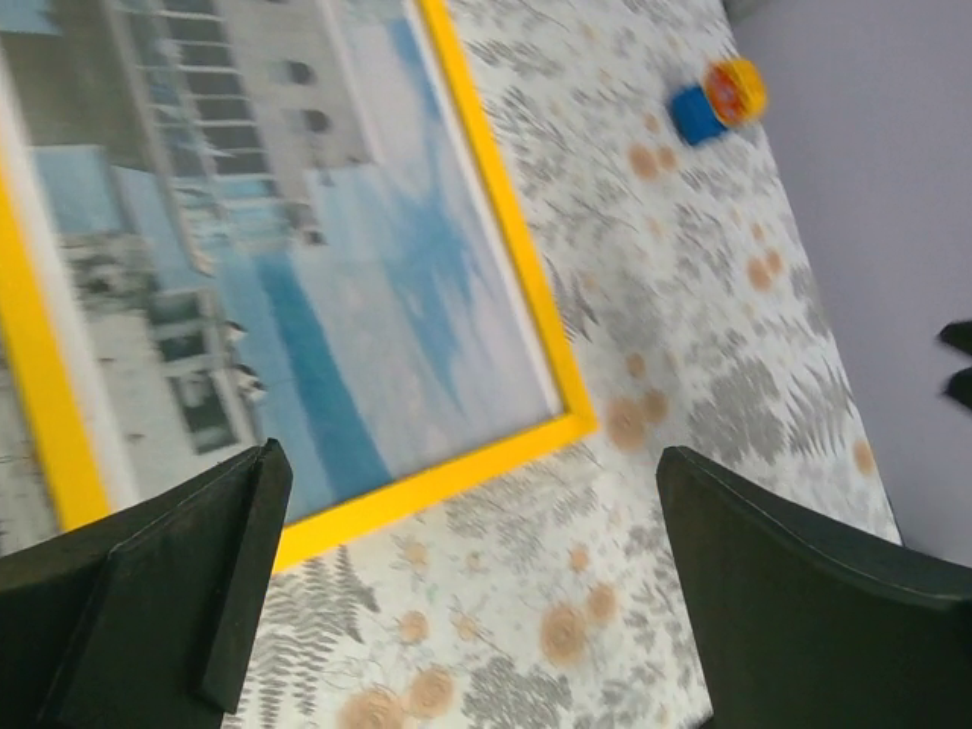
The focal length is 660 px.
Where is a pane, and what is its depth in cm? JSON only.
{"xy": [211, 84], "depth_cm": 40.4}
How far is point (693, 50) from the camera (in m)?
0.73
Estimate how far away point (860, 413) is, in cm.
80.2
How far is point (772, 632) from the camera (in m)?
0.09
